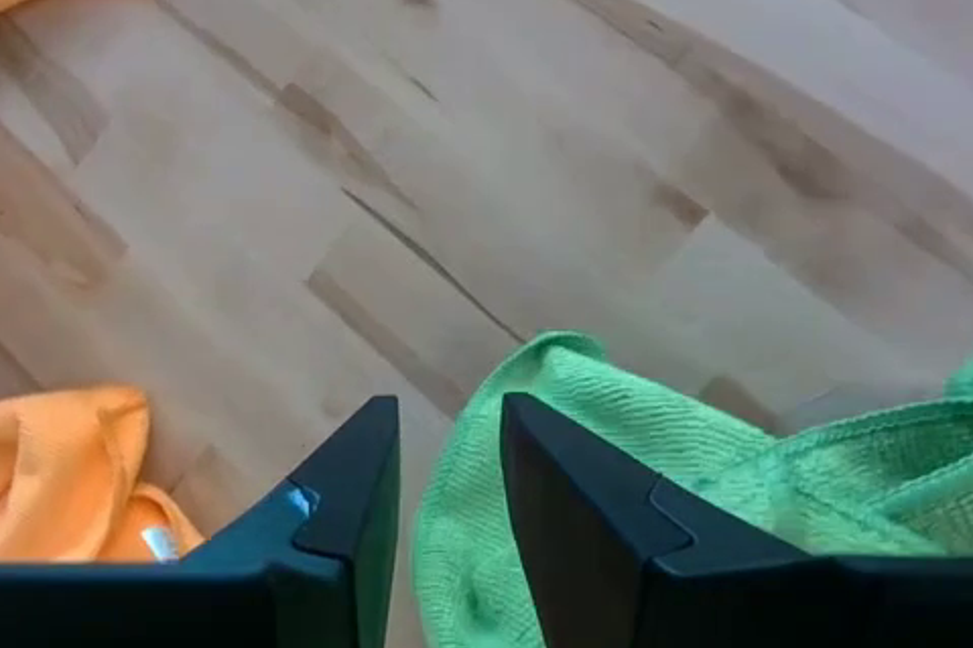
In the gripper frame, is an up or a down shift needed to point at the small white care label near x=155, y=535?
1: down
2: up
1
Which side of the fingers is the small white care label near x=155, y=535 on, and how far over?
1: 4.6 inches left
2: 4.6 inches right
1
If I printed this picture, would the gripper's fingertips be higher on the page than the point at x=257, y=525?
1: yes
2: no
1
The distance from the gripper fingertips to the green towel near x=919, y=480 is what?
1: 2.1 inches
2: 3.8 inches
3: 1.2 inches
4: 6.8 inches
2
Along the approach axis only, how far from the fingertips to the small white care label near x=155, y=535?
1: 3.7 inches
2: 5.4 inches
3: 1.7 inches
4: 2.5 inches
2
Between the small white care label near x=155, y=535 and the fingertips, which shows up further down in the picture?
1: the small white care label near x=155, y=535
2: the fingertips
1
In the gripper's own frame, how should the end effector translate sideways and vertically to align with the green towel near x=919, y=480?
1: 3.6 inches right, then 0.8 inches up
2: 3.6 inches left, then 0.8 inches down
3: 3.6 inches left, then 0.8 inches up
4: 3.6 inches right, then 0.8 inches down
4
